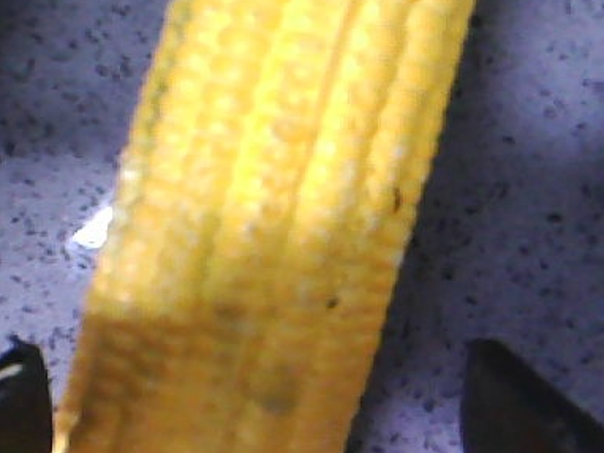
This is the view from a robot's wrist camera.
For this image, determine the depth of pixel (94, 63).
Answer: 15.2 centimeters.
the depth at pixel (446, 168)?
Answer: 14.5 centimeters.
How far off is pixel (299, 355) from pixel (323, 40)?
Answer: 4.4 centimeters.
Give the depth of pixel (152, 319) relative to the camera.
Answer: 10.9 centimeters.
